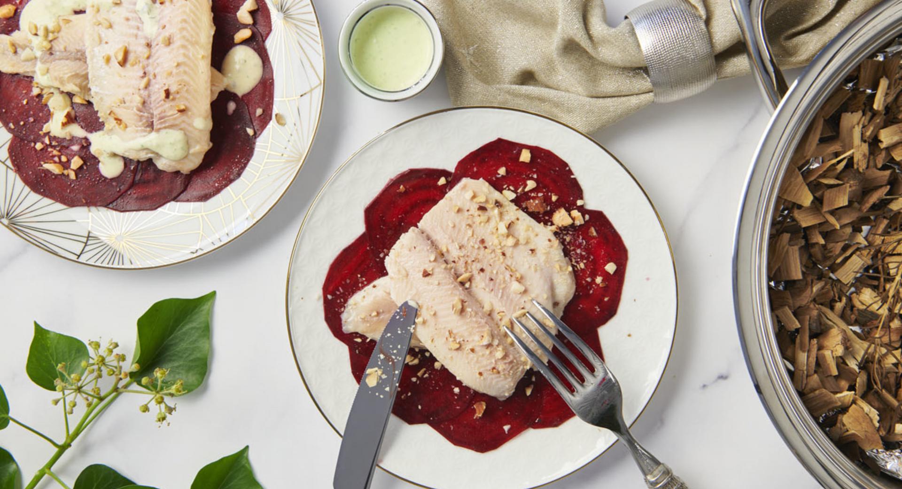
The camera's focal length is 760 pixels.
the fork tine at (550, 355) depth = 40.1 cm.
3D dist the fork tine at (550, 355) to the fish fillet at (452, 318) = 5.6 cm.
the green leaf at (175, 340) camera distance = 44.8 cm.
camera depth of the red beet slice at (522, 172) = 42.9 cm.
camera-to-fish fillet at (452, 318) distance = 40.8 cm.
